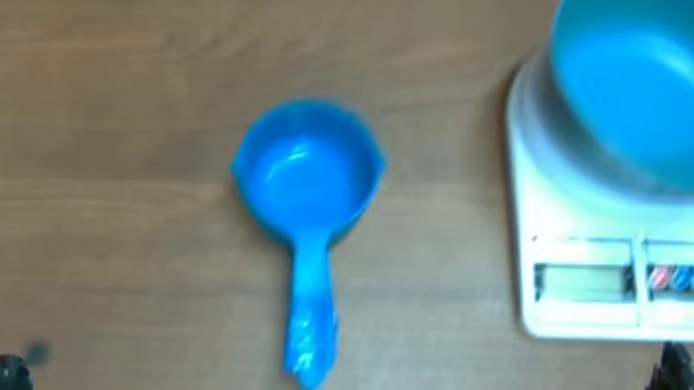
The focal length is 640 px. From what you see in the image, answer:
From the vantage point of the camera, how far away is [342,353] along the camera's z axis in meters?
0.395

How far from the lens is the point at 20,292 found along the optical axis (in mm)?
397

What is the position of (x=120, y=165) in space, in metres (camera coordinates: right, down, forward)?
(-0.153, -0.020, 0.433)

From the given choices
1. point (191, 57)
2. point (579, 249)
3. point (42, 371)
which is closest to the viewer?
point (42, 371)

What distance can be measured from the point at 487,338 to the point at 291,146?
178 millimetres

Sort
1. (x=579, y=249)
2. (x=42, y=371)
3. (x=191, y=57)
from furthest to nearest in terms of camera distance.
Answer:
(x=191, y=57) → (x=579, y=249) → (x=42, y=371)

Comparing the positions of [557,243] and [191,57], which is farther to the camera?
[191,57]

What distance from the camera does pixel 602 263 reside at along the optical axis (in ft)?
1.334

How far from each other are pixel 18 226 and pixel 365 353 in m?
0.237

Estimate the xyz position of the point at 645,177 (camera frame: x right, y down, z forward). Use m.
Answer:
(0.161, -0.010, 0.340)

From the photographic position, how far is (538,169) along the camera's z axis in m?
0.424

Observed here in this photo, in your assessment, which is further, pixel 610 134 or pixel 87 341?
pixel 610 134

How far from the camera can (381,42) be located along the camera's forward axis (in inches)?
19.03

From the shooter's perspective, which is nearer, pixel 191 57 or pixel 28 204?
pixel 28 204

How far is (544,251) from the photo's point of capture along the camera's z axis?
0.406 metres

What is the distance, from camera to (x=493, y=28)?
1.622ft

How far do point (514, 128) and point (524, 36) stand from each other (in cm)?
10.1

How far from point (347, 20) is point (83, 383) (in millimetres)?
312

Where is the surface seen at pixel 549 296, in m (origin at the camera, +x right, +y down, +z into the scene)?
(0.127, 0.063, 0.400)

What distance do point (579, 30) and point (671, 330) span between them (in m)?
0.202

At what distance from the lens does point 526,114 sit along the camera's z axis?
42.7cm

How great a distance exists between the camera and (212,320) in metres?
0.399

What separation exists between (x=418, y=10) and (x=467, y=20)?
3.9 centimetres
